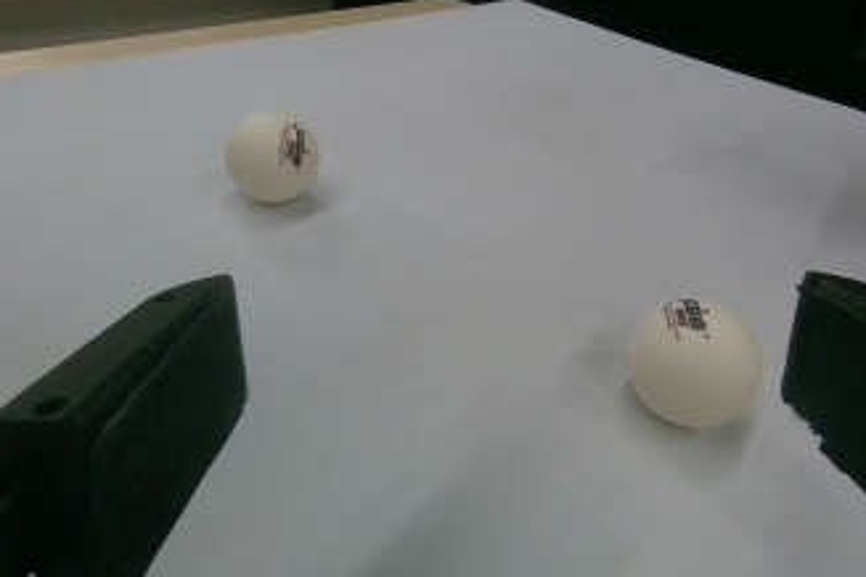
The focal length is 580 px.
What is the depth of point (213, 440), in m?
0.078
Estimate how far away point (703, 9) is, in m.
0.861
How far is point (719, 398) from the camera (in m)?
0.165
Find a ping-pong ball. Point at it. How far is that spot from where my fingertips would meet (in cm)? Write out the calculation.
Where the fingertips would meet: pixel (504, 297), depth ≈ 11.4 cm
Ping-pong ball: pixel (695, 345), depth ≈ 16.5 cm
Ahead = object depth - fingertip depth = 16.5 - 11.4 = 5.1 cm
Right of the fingertips ≈ 5.9 cm
Down from the fingertips ≈ 1.7 cm
Total distance = sqrt(ahead^2 + right^2 + down^2) = sqrt(5.1^2 + 5.9^2 + 1.7^2) = 8.0 cm
